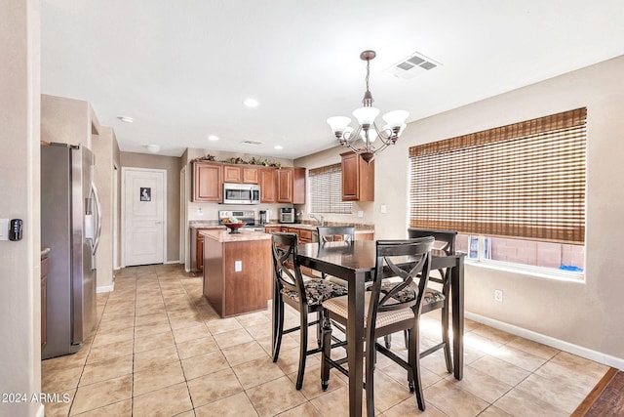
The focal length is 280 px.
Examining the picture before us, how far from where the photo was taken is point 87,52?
7.22 ft

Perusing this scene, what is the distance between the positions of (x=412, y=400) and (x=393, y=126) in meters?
1.96

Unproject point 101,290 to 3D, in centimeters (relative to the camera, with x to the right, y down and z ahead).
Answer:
(-305, 119, 409)

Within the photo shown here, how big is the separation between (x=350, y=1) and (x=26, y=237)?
86.4 inches

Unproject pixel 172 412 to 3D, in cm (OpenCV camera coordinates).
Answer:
(-85, 124, 172)

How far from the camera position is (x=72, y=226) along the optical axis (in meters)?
2.35

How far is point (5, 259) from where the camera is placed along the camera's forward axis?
1.44 m

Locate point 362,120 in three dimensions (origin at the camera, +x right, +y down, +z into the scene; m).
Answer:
(0.39, -0.68, 2.19)

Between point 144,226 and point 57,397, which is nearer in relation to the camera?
point 57,397

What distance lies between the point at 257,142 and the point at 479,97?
138 inches

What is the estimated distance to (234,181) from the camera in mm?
5801

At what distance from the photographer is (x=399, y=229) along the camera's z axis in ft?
13.3

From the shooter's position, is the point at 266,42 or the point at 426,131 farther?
the point at 426,131

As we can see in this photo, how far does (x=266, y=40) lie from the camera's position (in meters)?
2.04

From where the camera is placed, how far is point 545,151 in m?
2.65

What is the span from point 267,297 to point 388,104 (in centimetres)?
272

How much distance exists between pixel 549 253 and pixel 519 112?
1410 millimetres

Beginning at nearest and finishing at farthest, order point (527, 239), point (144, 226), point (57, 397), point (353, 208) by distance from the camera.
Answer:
1. point (57, 397)
2. point (527, 239)
3. point (353, 208)
4. point (144, 226)

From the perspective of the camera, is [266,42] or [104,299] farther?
[104,299]

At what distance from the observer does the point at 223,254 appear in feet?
10.5

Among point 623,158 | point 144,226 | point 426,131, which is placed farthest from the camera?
point 144,226

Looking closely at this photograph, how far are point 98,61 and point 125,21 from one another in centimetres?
72

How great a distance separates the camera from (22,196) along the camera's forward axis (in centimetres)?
147
